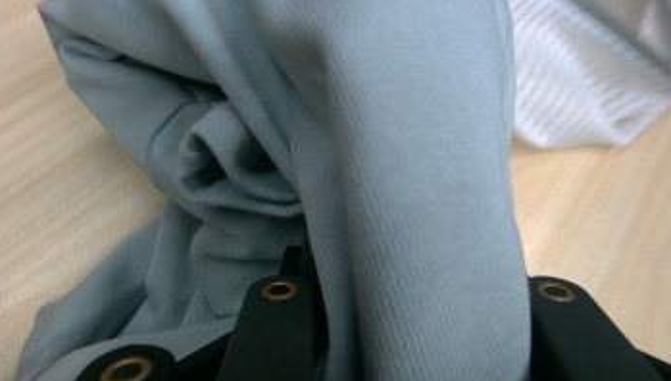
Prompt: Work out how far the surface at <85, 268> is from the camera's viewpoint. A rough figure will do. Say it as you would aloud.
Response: Five inches.

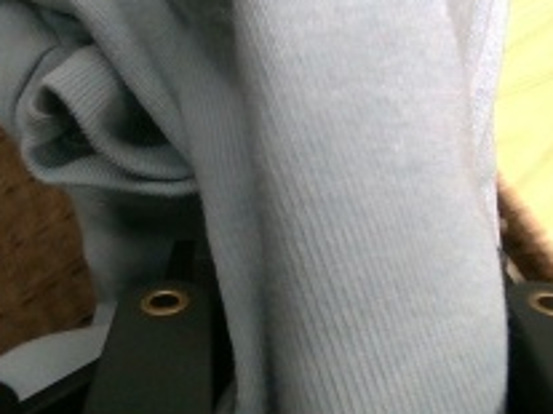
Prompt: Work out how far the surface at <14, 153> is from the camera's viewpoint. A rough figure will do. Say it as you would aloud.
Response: Eleven inches.

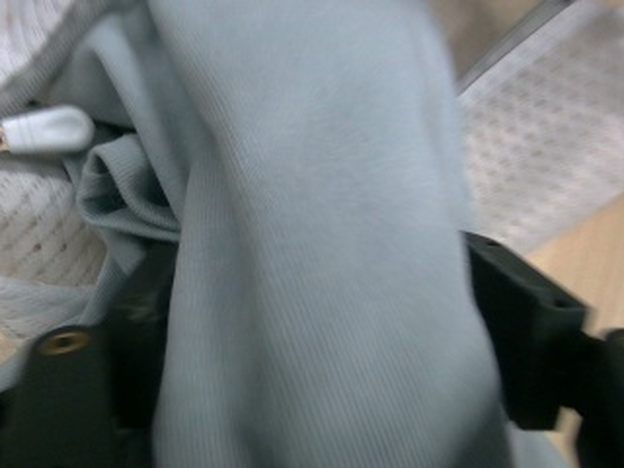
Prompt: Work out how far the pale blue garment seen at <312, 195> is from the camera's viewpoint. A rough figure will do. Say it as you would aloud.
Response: Three inches.

